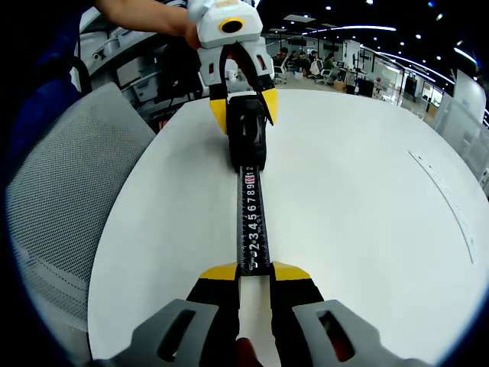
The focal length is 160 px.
Width-wise, the numbered blade at pixel [254, 256] comes in at 0.024 m.
